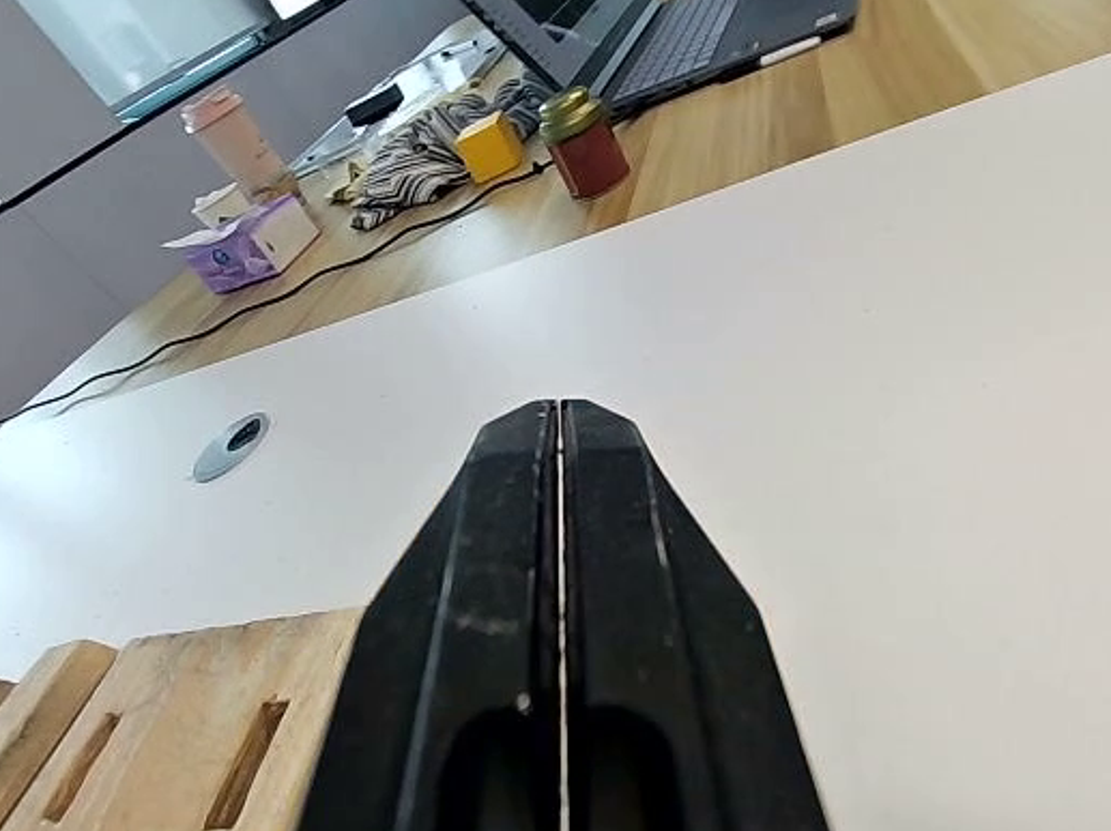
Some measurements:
What's the range from the camera to the small jar at (583, 149)? Answer in a sentence.
It's about 503 millimetres away.

Checking: how far is the pink tumbler at (239, 144) from the tissue box at (237, 248)? Tell me briefly.
Best guess: 313 millimetres.

Say which is nearer to the lens: the pink tumbler at (239, 144) or the long wooden desk at (965, 13). Answer in a sentence.
It's the long wooden desk.

Tell me the distance from the viewpoint to the tissue box at (237, 248). Tell me briefly.
Approximately 780 millimetres.

